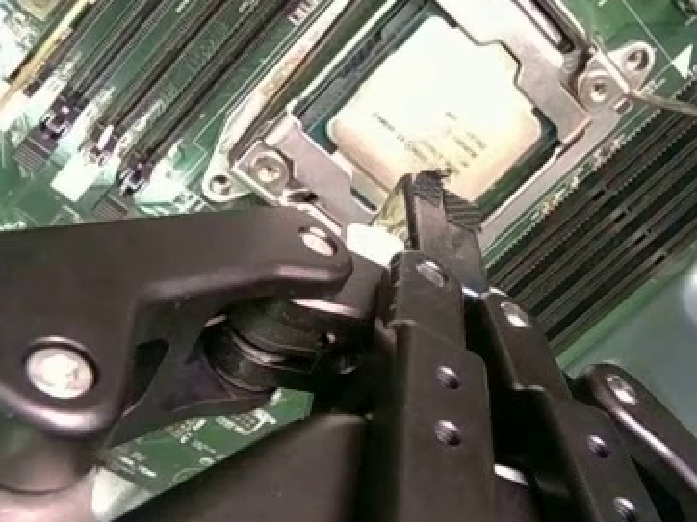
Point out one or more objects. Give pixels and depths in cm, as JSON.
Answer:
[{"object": "lowered cpu cover", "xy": [474, 14], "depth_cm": 17.2}]

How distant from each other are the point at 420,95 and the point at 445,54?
0.036ft

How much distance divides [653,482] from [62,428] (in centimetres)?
8.6

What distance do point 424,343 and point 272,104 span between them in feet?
0.320

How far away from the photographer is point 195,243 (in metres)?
0.102

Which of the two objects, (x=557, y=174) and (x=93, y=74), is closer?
(x=93, y=74)

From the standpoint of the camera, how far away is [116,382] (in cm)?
7.5

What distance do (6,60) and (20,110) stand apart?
0.011 meters

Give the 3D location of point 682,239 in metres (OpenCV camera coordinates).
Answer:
(0.096, -0.006, 0.216)

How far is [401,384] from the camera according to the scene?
9.3cm

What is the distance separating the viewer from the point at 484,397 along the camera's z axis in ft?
0.322

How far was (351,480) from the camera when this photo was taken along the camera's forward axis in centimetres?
8.4

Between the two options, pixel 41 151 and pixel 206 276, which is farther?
pixel 41 151

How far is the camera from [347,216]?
0.637ft

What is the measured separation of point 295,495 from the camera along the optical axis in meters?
0.078

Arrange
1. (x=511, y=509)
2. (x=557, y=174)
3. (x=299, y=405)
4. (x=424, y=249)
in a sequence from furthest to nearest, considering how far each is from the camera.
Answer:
(x=299, y=405)
(x=557, y=174)
(x=424, y=249)
(x=511, y=509)

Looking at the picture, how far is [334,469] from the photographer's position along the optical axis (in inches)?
3.30

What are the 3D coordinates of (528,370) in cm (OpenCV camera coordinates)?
(2.8, 1.7, 11.7)
